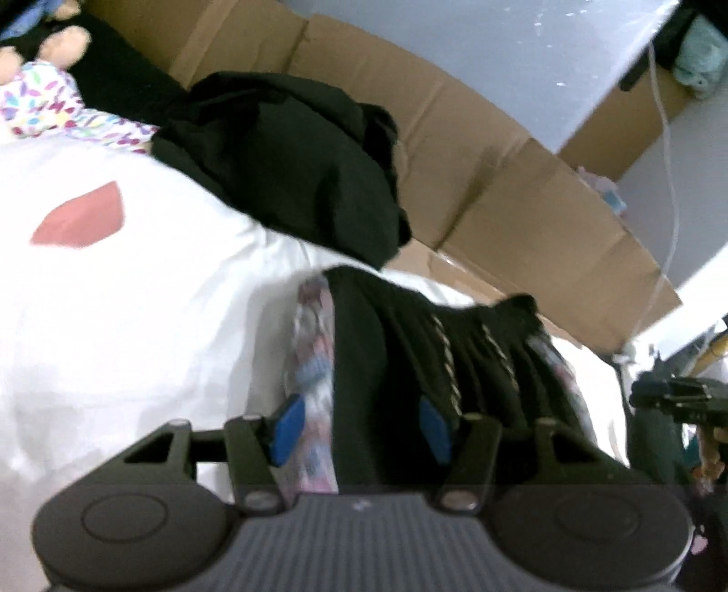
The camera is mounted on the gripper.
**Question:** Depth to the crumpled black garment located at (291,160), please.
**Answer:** Close to 12 inches.

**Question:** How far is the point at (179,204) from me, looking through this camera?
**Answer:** About 10 inches from the camera.

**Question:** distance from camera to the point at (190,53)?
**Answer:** Approximately 12 inches.

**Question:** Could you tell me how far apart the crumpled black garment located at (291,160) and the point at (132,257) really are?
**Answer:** About 7 inches apart.

